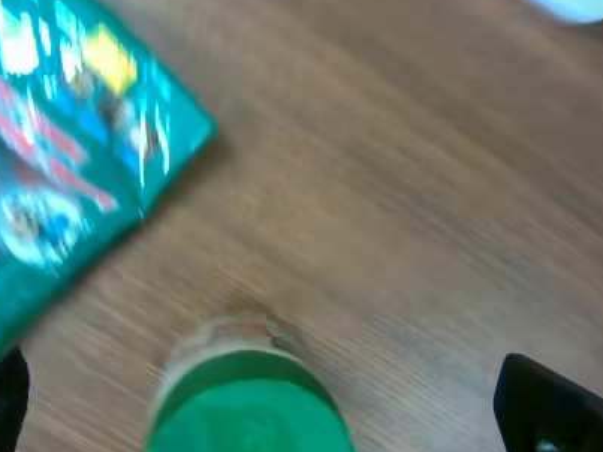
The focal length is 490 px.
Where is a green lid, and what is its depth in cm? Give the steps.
Location: (255, 424)
Endpoints: (157, 424), (344, 424)
Span in pixels = 344 - 157 = 187 px
True span ≈ 5.5 cm
Distance from the camera = focal length * true span / span in pixels = 490 * 5.5 / 187 = 14.4 cm
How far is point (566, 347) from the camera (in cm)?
24.4
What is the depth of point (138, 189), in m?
0.21
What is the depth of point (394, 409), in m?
0.23
